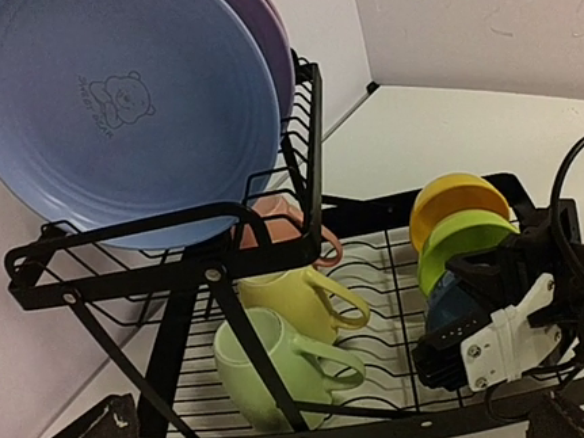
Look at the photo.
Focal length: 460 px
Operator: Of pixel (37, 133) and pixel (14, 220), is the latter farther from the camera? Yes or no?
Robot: Yes
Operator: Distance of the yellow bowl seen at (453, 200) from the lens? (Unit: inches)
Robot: 17 inches
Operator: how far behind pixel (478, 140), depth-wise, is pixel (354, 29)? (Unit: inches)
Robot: 8 inches
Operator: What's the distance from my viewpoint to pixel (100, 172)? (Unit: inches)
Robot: 12 inches
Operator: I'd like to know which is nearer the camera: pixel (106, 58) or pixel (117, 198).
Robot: Pixel (106, 58)
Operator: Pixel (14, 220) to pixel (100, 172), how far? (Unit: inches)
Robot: 9 inches
